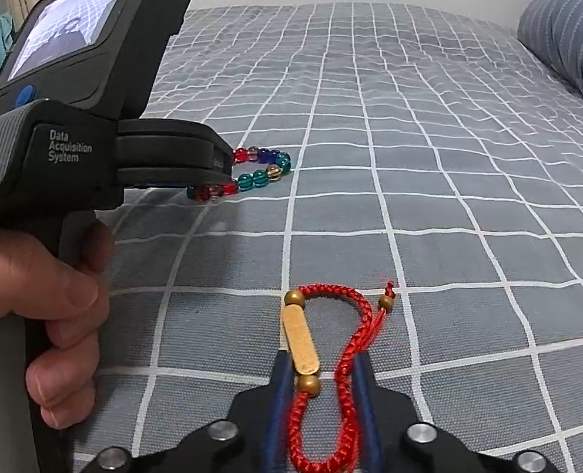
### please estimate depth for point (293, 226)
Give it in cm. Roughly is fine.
I'd estimate 18 cm.

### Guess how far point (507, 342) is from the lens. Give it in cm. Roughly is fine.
Approximately 12 cm.

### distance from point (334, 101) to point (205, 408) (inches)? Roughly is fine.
approx 13 in

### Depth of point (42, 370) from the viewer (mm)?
87 mm from the camera.

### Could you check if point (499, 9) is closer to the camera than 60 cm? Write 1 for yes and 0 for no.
0

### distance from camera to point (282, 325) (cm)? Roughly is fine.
13 cm.

